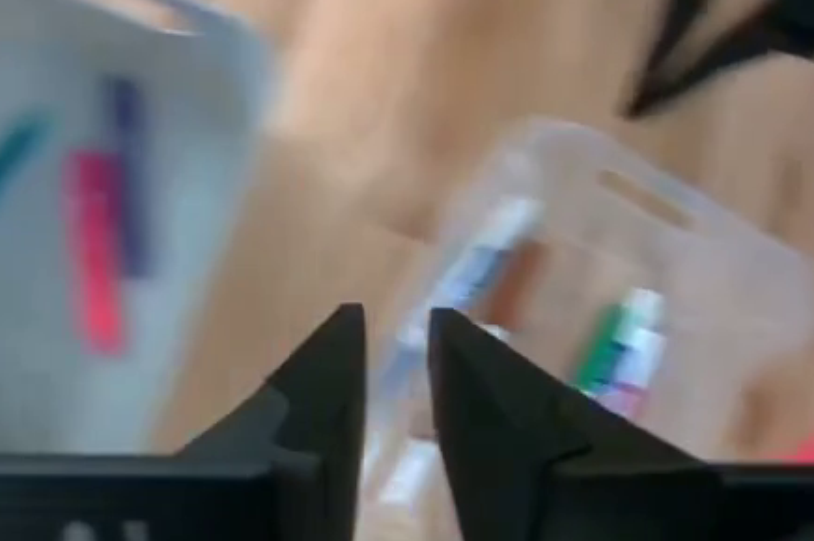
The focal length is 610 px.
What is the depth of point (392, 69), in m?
0.29
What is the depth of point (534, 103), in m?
0.30
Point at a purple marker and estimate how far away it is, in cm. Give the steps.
Location: (122, 94)
Endpoints: (124, 79), (142, 276)
Span in the image = sqrt((142 - 124)**2 + (276 - 79)**2) = 198 px
True span ~ 8.7 cm
Distance = focal length * true span / span in the image = 610 * 8.7 / 198 = 26.8 cm
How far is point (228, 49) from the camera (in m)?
0.21
